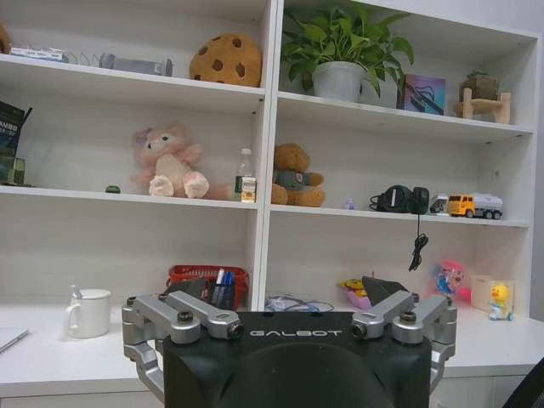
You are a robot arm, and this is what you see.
Estimate depth: the pink plush toy @ (171,164).
1. 287.4cm 2. 106.5cm 3. 174.9cm

2

Estimate depth: the spot at pixel (427,155).
1. 63.4cm 2. 306.8cm 3. 139.5cm

3

Estimate depth: the white mug @ (87,314).
1. 158.8cm 2. 76.6cm

2

Estimate depth: the spot at pixel (286,79).
1. 218.1cm 2. 122.2cm

2

Estimate depth: the spot at pixel (392,80).
1. 132.7cm 2. 66.6cm 3. 264.2cm 4. 33.5cm

1

Estimate depth: the spot at pixel (67,51).
1. 367.5cm 2. 104.1cm 3. 55.4cm 4. 195.6cm

2

Tell me how far into the scene the spot at pixel (255,196) sits, measured from the camera.
1. 201.2cm 2. 104.1cm

2

Depth to the spot at pixel (126,136), please.
1. 113.6cm 2. 195.8cm

1

